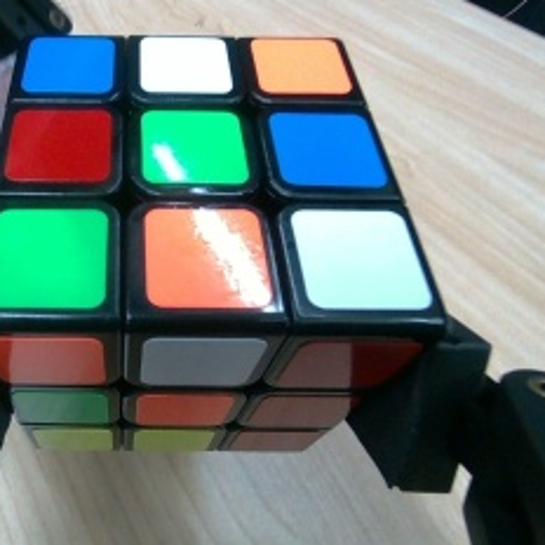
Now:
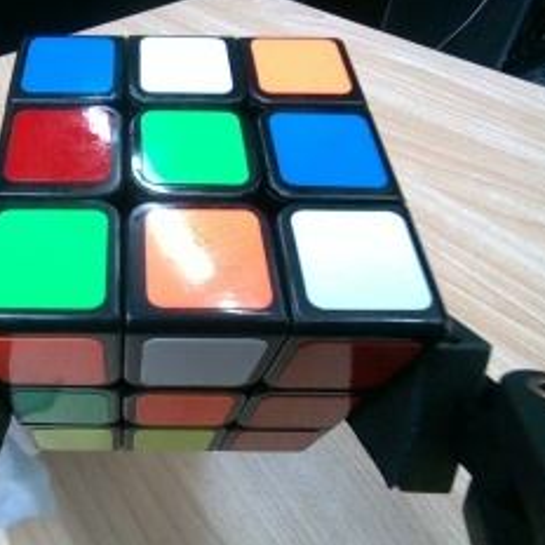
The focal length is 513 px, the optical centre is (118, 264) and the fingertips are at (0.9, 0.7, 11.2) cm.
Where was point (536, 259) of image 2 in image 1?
out of view
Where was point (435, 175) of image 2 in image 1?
[485, 139]
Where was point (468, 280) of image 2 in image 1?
[509, 245]
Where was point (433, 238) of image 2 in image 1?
[477, 200]
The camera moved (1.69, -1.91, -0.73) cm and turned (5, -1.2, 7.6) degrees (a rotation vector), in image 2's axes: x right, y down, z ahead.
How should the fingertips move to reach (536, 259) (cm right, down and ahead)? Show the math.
In image 1: out of view, so can't triangulate
Depth ≈ 22.6 cm
Right of the camera ≈ 18.6 cm
Down from the camera ≈ -0.2 cm
Offset = (right, down, depth) - fingertips = (18.6, -0.2, 22.6) - (0.9, 0.7, 11.2) = (17.7, -0.9, 11.4) cm
Is that point where the fingertips would close? no
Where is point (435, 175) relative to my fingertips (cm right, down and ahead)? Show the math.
In image 1: (485, 139)
Lens distortion: small
With the camera's turn undone = (485, 139) rotated by (-5, 1.2, -7.6) degrees = (477, 136)
Disparity in x = 477 - 435 = 42 px
Pixels from centre = 477 - 118 = 359 px
Depth = (focal length × move right - pixels from centre × move ahead) / disparity = (513 × 1.69 - 359 × (-0.73)) / 42 = (866.97 - (-262.07)) / 42 = 1129.04 / 42 = 26.9 cm
Right of the camera ≈ 16.8 cm
Down from the camera ≈ -4.8 cm
Offset = (right, down, depth) - fingertips = (16.8, -4.8, 26.9) - (0.9, 0.7, 11.2) = (15.9, -5.5, 15.7) cm
Is that point where the fingertips would close? no
